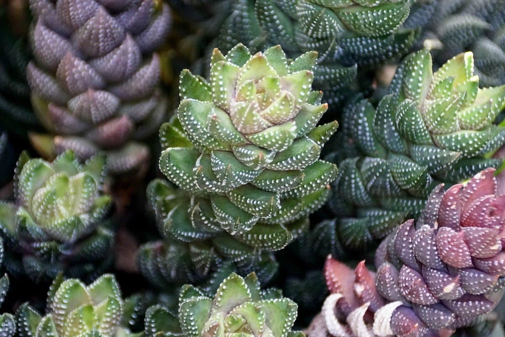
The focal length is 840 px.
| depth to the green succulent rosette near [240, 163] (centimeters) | 27 |
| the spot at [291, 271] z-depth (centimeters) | 35 |
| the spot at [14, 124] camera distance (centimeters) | 34 |
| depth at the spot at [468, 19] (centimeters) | 34 |
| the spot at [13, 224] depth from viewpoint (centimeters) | 30 |
